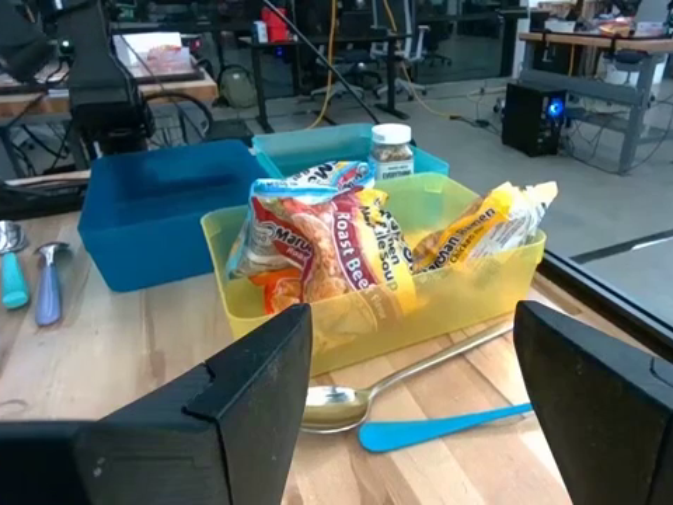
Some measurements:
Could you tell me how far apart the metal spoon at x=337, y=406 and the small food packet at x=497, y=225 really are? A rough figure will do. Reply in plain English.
About 17 cm apart.
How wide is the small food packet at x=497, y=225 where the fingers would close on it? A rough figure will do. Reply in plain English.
Around 4 cm across.
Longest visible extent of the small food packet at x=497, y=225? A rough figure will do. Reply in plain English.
About 11 cm.
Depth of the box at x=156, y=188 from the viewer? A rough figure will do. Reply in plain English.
About 63 cm.
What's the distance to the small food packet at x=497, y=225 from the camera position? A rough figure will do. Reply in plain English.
The camera is 33 cm from the small food packet at x=497, y=225.
